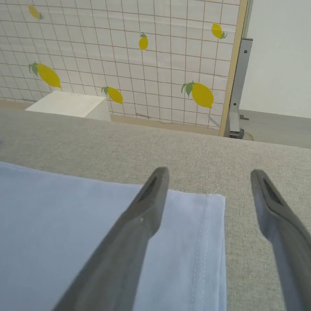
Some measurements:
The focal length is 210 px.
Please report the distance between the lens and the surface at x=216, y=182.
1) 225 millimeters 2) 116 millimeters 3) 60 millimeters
1
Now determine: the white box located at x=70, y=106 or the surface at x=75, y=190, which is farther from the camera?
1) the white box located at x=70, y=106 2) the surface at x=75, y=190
1
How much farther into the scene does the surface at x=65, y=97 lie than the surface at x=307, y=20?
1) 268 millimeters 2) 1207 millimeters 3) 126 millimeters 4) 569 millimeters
1
